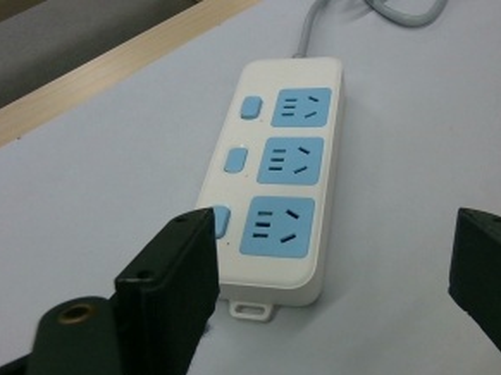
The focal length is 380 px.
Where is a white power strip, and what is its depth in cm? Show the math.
Location: (278, 176)
Edges: (206, 179), (330, 194)
Size in the image = sqrt((330 - 206)**2 + (194 - 179)**2) = 125 px
Actual size ~ 7.1 cm
Depth = focal length * actual size / size in the image = 380 * 7.1 / 125 = 21.6 cm
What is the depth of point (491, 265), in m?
0.085
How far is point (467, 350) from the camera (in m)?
0.174
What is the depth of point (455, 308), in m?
0.185
